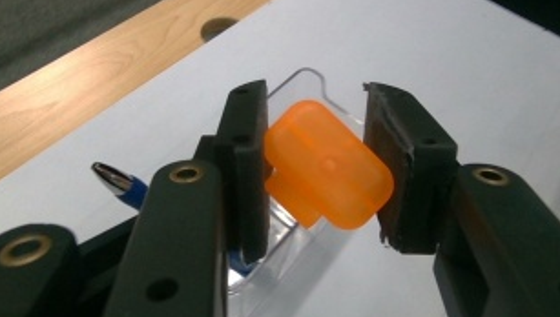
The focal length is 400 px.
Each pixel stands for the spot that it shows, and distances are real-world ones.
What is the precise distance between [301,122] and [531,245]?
52mm

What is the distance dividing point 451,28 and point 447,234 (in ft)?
1.330

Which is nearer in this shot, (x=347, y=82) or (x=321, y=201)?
(x=321, y=201)

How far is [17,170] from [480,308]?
32.2 centimetres

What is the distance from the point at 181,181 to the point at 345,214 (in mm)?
38

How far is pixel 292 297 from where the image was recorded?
10.35 inches

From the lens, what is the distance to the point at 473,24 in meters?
0.432

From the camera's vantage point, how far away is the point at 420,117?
95mm

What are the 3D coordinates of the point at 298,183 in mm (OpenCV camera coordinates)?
(4, 6, 93)

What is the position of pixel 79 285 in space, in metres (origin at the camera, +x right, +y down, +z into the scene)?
(-0.033, 0.021, 0.066)

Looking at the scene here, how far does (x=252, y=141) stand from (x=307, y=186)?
17 millimetres

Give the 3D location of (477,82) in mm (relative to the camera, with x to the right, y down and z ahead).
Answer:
(196, -75, 385)

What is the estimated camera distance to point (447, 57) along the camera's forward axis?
0.401 meters

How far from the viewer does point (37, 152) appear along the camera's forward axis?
0.329 m

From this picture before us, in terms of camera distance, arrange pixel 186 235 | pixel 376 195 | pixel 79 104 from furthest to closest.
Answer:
1. pixel 79 104
2. pixel 376 195
3. pixel 186 235

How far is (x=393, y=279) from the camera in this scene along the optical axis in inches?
10.80

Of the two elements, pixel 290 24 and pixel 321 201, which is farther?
pixel 290 24

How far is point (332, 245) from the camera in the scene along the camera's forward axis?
0.284 m

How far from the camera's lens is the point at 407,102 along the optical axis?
103mm

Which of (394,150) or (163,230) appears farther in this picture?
(394,150)

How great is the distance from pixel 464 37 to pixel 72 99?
39.9 centimetres

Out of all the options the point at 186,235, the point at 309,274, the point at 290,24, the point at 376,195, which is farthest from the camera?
the point at 290,24

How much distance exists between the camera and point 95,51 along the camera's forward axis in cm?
39.1
